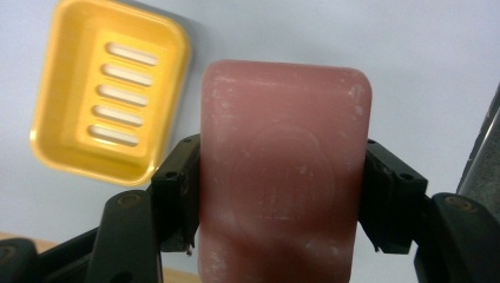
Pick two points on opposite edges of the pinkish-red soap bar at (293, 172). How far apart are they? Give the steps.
Physical size ≈ 4.5 cm
Edge pixels: (201, 171), (362, 174)
Apparent size = √((362 - 201)² + (174 - 171)²) = 161 px
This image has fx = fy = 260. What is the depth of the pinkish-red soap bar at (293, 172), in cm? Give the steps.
Depth = focal length × physical size / apparent size = 260 × 4.5 / 161 = 7.3 cm
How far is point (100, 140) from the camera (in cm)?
21.3
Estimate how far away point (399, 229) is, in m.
0.065
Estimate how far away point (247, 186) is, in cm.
6.9
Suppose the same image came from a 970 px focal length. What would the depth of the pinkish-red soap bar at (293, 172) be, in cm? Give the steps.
Depth = focal length × physical size / apparent size = 970 × 4.5 / 161 = 27.1 cm
